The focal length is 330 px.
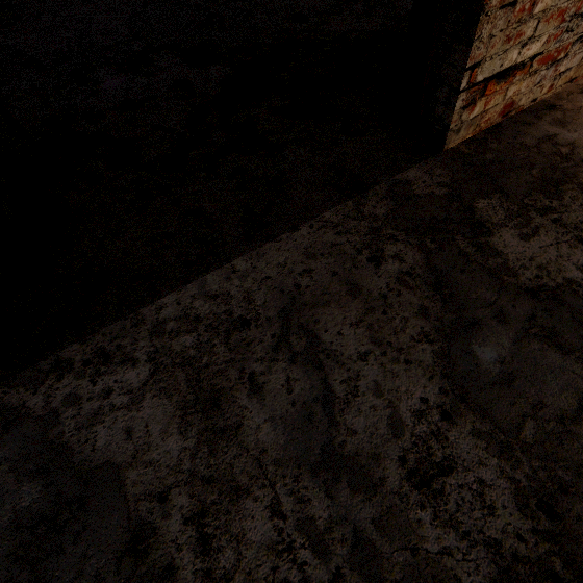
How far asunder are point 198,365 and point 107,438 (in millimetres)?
384

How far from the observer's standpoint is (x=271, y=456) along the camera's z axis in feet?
3.63

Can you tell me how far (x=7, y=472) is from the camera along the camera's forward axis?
1.20m

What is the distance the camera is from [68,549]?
1055 millimetres

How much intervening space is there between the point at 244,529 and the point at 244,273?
950mm

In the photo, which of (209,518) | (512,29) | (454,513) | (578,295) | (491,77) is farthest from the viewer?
(491,77)

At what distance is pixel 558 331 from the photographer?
46.7 inches

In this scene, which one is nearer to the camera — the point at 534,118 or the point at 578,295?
the point at 578,295

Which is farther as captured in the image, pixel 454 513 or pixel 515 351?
pixel 515 351

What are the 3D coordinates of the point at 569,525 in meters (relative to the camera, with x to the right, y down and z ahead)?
(0.77, 0.65, 0.90)

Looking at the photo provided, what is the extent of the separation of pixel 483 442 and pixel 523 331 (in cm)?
45

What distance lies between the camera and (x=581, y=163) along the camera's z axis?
1.61 meters

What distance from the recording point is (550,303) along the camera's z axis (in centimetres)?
125

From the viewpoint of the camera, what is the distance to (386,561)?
3.03 ft

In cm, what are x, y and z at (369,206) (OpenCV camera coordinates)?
(39, -42, 164)

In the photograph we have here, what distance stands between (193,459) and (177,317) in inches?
22.6

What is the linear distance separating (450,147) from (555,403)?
4.53 ft

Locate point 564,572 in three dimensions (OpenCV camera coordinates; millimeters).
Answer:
(719, 737, 855)

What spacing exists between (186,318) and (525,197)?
166 centimetres

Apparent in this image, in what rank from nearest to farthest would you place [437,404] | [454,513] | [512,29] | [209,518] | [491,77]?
1. [454,513]
2. [209,518]
3. [437,404]
4. [512,29]
5. [491,77]

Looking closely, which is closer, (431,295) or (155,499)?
(155,499)

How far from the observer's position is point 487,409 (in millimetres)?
1084

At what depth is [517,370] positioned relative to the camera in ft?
3.73
